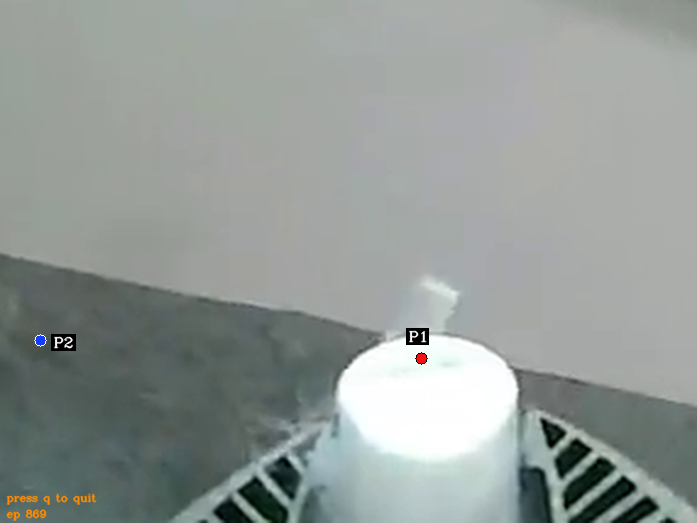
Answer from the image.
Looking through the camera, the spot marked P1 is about 13.2 cm away.
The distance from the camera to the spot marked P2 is 49.0 cm.
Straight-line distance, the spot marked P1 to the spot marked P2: 38.6 cm.
